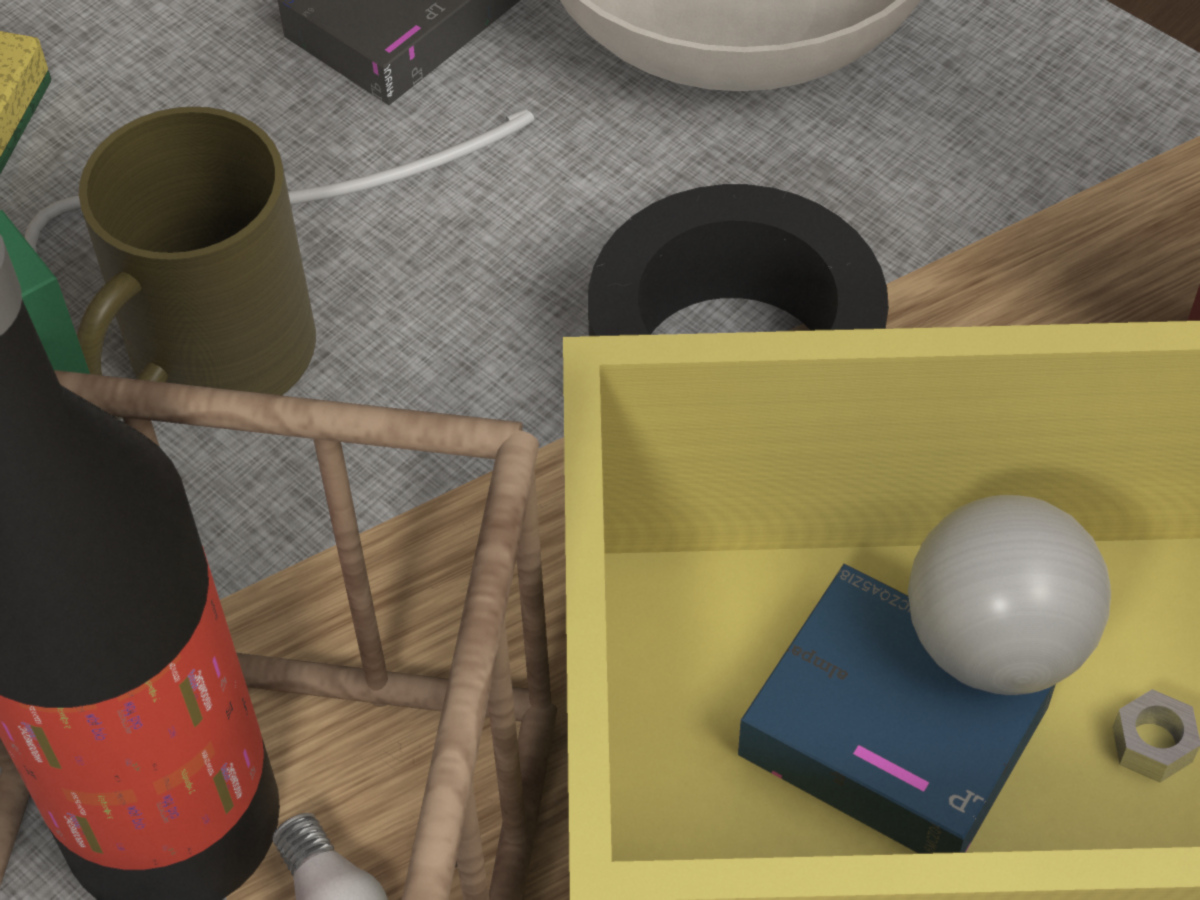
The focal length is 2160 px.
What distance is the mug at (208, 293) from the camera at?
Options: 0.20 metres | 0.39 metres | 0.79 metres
0.79 metres
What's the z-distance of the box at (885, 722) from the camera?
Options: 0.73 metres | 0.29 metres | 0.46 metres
0.73 metres
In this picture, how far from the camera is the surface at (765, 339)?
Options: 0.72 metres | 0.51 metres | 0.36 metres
0.72 metres
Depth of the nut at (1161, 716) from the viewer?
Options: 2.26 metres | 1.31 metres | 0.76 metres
0.76 metres
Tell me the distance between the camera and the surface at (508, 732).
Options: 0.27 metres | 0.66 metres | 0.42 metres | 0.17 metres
0.66 metres
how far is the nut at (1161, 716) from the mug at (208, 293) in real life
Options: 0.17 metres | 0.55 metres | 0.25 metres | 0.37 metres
0.37 metres
